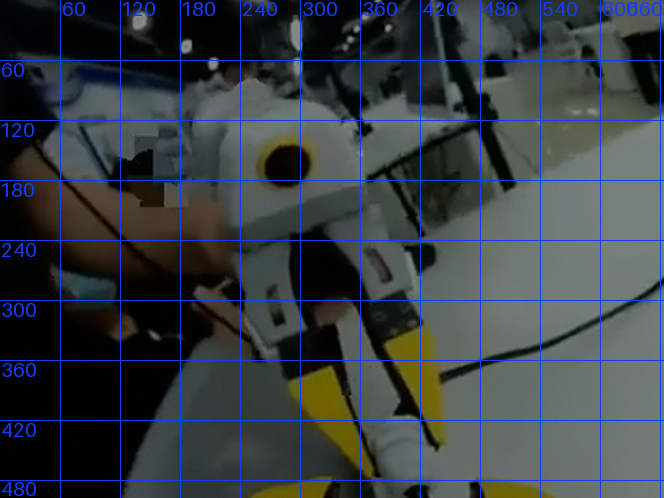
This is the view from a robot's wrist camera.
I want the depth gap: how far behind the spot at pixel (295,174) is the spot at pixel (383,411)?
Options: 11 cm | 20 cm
20 cm

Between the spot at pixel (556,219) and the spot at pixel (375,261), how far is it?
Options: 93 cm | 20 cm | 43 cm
43 cm

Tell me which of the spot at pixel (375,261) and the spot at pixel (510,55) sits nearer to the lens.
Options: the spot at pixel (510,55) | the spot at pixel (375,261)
the spot at pixel (375,261)

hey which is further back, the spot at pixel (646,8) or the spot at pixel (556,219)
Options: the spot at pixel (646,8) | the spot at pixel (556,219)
the spot at pixel (646,8)

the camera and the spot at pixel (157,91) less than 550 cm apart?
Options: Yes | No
Yes

